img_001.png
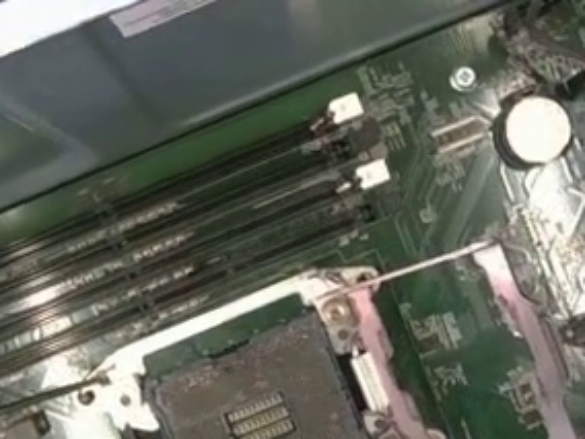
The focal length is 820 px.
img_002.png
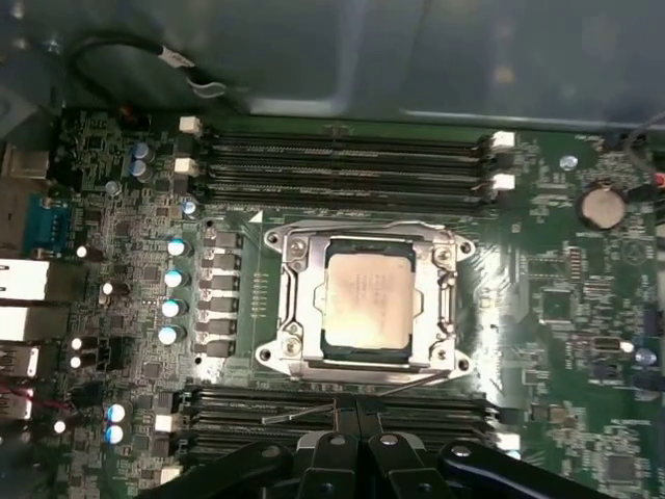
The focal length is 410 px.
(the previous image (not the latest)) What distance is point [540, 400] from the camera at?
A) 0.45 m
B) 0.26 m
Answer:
B
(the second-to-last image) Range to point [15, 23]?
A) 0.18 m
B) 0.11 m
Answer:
B
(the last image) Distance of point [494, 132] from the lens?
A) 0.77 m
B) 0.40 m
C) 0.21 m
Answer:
C
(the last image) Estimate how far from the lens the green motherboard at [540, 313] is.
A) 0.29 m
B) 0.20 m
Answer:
B
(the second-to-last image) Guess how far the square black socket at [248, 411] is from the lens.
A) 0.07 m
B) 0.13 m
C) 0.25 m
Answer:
C
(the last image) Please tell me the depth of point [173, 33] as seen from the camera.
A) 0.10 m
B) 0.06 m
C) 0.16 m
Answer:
C
